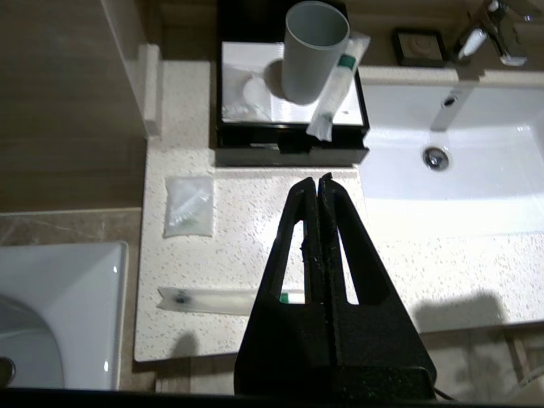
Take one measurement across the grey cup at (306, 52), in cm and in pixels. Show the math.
Physical span: about 6.8 cm
Edge pixels: (283, 50), (341, 55)
Span in the image = sqrt((341 - 283)^2 + (55 - 50)^2) = 58 px
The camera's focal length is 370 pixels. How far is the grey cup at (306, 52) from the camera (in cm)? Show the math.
Distance from the camera = focal length * physical span / span in the image = 370 * 6.8 / 58 = 43.4 cm
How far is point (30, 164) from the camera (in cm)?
57.1
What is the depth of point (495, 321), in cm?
49.8
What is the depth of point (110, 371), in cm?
62.0
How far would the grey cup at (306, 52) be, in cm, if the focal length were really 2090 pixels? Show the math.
Distance from the camera = focal length * physical span / span in the image = 2090 * 6.8 / 58 = 245.0 cm
